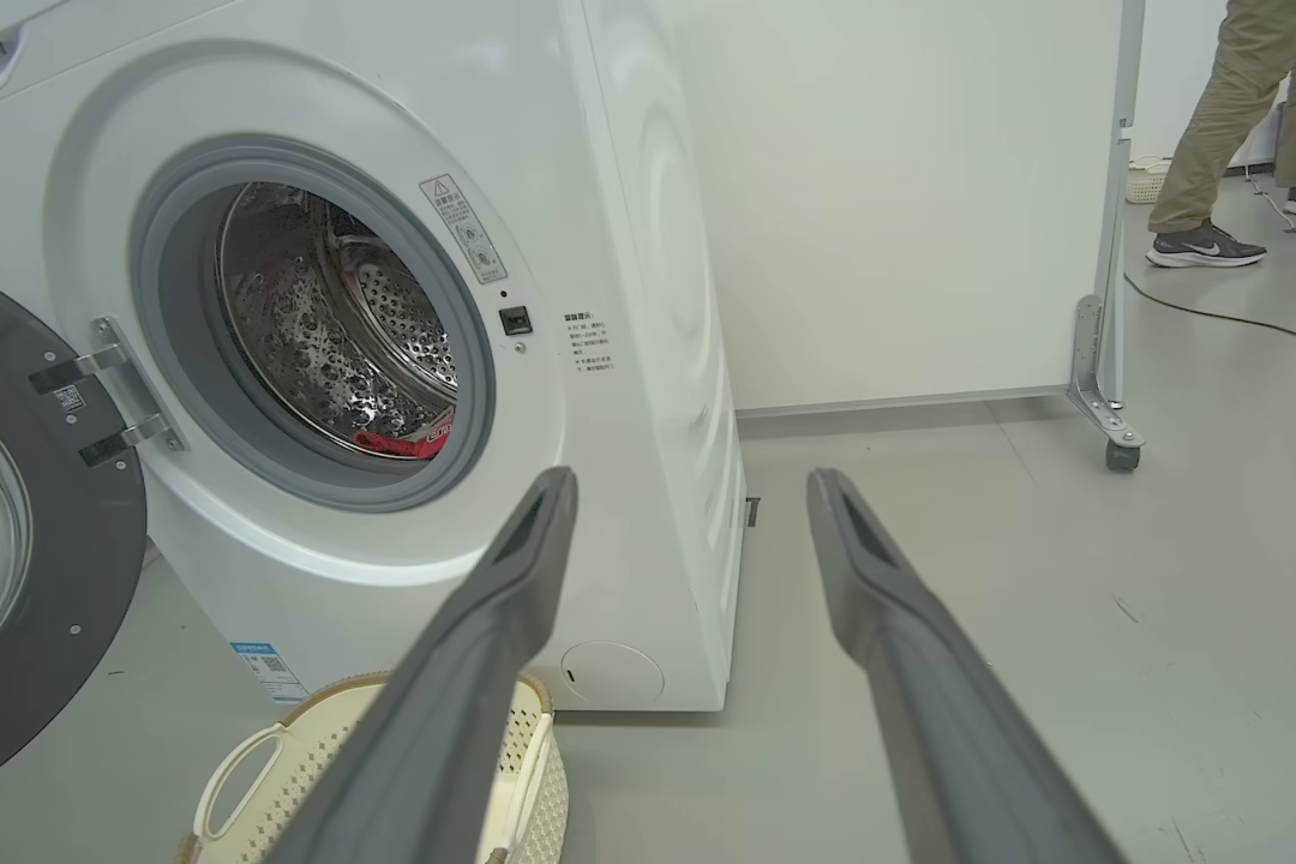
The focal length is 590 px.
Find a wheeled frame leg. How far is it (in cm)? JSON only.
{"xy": [1125, 445], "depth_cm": 86.0}
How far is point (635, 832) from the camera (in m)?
0.560
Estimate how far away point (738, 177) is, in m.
0.881
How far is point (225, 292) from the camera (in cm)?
56.0
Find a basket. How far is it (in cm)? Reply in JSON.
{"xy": [527, 805], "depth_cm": 43.7}
